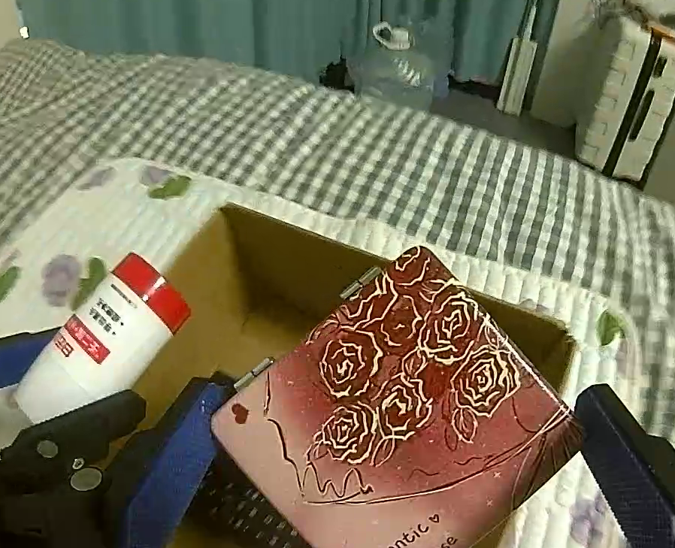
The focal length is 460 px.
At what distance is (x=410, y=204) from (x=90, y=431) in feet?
1.106

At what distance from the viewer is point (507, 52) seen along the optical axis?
181.5 centimetres

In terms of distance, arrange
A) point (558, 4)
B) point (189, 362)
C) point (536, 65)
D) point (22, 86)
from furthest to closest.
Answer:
point (536, 65), point (558, 4), point (22, 86), point (189, 362)

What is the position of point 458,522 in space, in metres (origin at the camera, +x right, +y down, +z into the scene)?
(0.025, 0.057, 0.092)

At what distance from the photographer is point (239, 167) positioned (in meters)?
0.448

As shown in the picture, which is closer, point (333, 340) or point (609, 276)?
point (333, 340)

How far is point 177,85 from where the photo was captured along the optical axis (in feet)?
1.764

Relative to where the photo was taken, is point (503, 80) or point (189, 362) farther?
point (503, 80)

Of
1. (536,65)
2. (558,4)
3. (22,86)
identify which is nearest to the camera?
(22,86)

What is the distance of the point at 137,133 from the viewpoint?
1.567 ft

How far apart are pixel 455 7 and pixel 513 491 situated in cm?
215.8

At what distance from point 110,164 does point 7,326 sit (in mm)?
203

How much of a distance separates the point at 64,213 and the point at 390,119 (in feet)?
1.176

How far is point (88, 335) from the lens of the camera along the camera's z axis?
0.478ft

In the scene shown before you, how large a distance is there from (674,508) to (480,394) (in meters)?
0.050

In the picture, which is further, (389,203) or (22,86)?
(22,86)

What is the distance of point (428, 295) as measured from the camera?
10.4cm

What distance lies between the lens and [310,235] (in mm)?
261

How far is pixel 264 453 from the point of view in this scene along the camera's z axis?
0.331 feet

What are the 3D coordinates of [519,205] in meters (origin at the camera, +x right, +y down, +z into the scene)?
(0.168, -0.063, 0.403)

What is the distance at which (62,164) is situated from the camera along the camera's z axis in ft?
1.449

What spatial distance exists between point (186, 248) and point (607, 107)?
5.158 ft

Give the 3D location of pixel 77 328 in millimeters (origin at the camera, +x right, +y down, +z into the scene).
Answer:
(-93, 20, 146)
